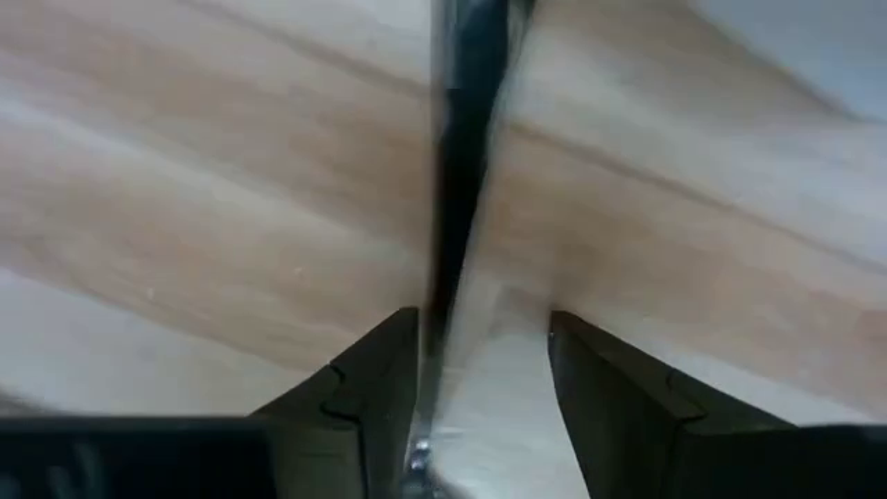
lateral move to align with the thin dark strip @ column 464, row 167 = 0.6 cm to the left
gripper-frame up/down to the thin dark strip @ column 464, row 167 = 3.9 cm up
